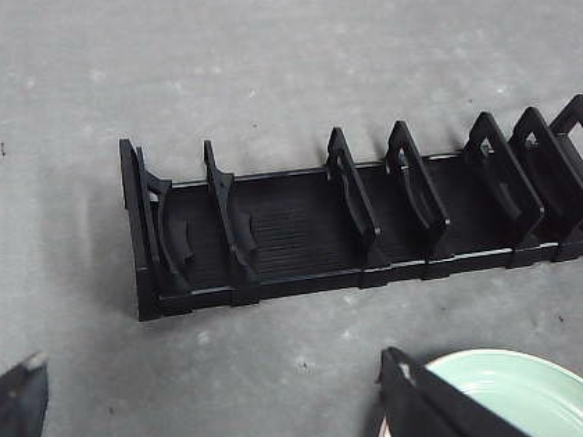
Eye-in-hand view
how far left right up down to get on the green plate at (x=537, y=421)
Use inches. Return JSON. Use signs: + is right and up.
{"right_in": 9.2, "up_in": -9.0}

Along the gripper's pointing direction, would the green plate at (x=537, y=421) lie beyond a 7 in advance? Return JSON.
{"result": true}

